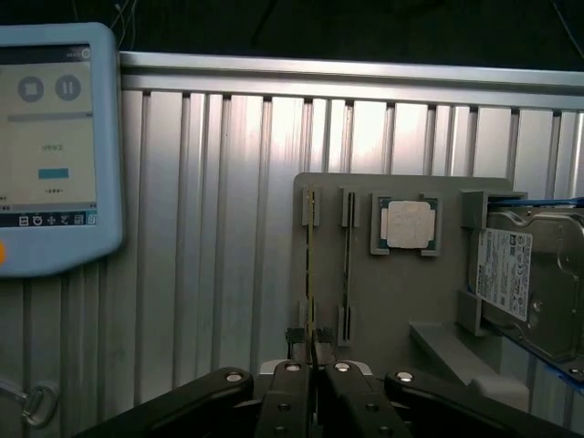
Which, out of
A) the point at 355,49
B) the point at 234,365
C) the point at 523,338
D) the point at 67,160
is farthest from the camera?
the point at 355,49

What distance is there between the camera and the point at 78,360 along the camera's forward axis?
367 mm

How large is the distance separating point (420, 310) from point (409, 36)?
103.8 cm

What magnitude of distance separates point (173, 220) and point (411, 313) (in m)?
0.249

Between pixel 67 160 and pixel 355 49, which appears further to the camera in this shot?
pixel 355 49

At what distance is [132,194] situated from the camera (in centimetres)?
35.6

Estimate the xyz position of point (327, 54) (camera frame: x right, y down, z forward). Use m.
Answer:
(0.112, -0.525, 1.110)

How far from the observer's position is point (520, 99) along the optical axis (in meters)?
0.341

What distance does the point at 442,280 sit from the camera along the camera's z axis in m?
0.343

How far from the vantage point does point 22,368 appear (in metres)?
0.368

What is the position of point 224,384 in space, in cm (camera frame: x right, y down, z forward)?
(-1.8, 4.3, 9.5)

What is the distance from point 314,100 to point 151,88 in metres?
0.160

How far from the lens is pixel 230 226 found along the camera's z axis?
1.165ft

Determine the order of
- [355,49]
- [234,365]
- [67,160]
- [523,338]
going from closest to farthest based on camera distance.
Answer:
[523,338], [67,160], [234,365], [355,49]

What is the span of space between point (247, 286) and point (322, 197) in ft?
0.374

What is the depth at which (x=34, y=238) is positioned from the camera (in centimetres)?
32.5

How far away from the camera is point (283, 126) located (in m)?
0.350

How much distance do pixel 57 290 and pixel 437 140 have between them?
1.338ft

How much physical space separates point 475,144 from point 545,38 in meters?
1.106

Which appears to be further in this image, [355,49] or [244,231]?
[355,49]

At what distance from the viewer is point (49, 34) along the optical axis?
318mm

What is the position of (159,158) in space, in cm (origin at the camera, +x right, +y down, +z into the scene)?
(-13.0, -6.4, 35.5)

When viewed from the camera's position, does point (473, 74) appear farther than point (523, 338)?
Yes
